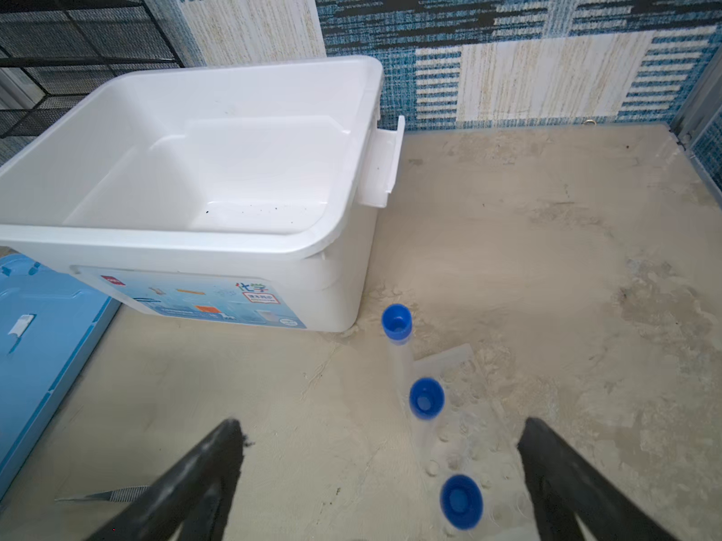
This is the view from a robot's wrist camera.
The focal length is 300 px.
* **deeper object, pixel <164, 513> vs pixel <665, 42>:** pixel <665, 42>
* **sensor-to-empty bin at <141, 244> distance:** 20.6 cm
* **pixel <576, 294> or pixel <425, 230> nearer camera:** pixel <576, 294>
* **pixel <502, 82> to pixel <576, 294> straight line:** 34.0 cm
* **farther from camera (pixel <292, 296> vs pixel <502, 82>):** pixel <502, 82>
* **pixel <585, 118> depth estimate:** 47.7 cm
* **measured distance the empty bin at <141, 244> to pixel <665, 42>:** 64.9 cm
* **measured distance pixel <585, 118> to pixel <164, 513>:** 64.8 cm
